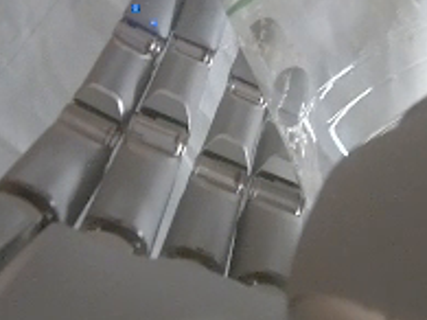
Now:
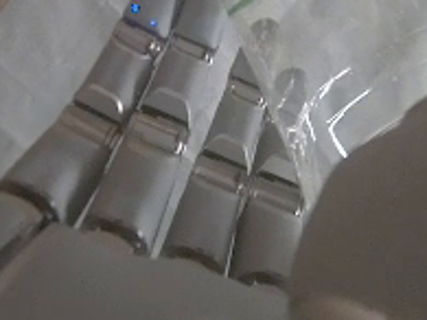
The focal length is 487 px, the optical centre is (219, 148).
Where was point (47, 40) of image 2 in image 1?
[13, 9]
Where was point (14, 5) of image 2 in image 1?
out of view
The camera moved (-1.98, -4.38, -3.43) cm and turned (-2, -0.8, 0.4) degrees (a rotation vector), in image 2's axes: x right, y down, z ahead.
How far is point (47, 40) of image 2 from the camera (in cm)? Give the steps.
Same point in image 1: (13, 9)
Lens distortion: small, but non-square pixels can throw off triangulation
Estimated depth ≈ 58.4 cm
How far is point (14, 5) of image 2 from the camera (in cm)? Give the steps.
Same point in image 1: out of view, so can't triangulate
Estimated depth ≈ 57.5 cm
